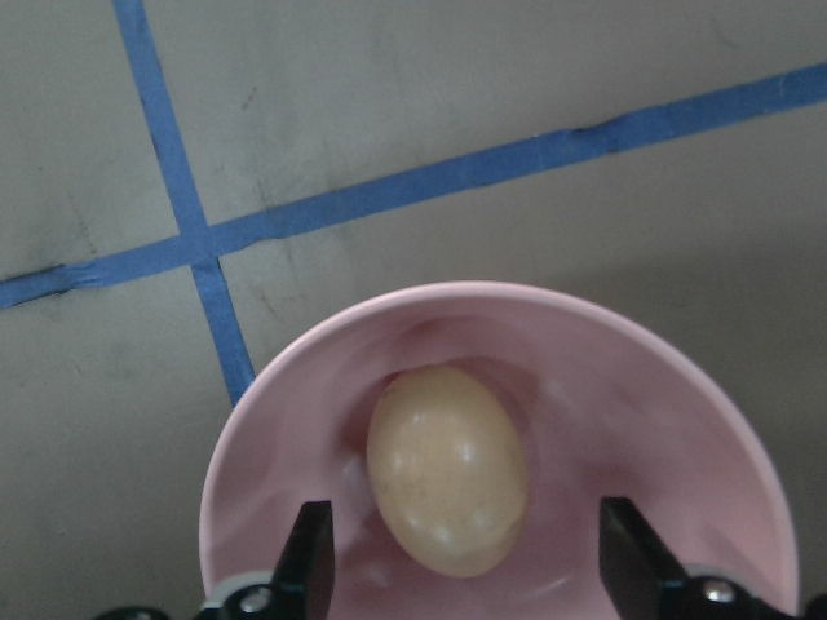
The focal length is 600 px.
Do you know how wide the egg is, in cm? A rough figure will do. -> 4 cm.
Compute the depth of the egg in camera coordinates. Measure in cm. A rough figure will do. -> 16 cm.
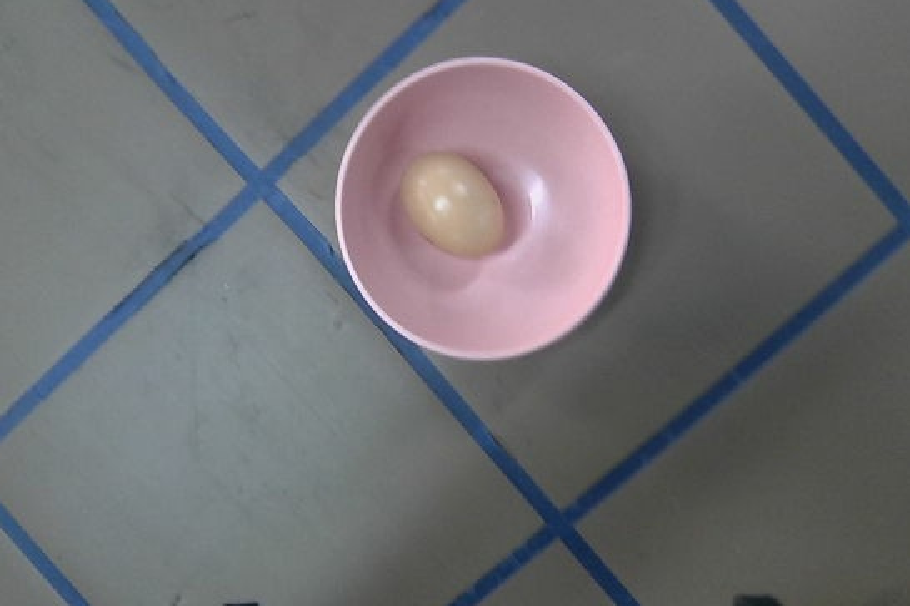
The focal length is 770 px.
Compute the depth of the egg in camera coordinates. Measure in cm. A rough figure will do. -> 37 cm.
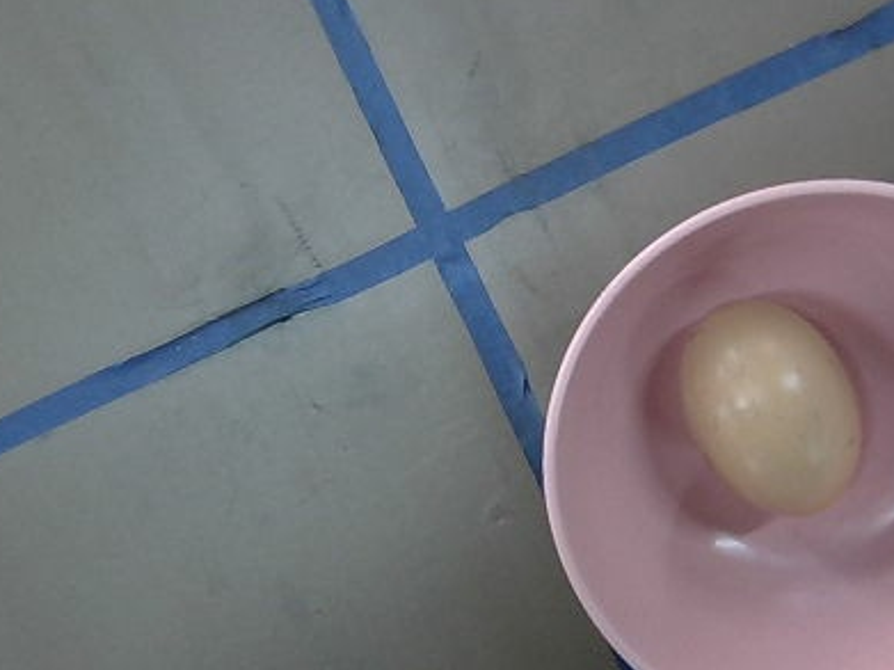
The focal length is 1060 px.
Compute the depth of the egg in camera coordinates. Measure in cm. A rough figure will do. -> 27 cm.
